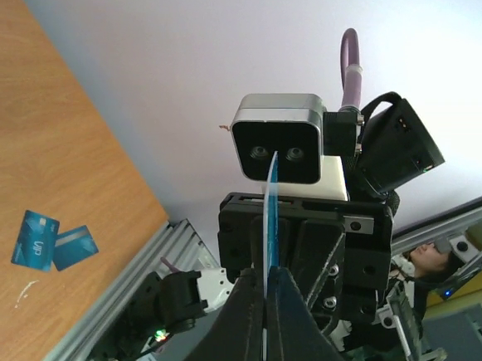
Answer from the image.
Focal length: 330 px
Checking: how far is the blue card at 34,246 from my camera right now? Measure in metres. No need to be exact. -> 0.47 m
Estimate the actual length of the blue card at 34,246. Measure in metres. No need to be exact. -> 0.08 m
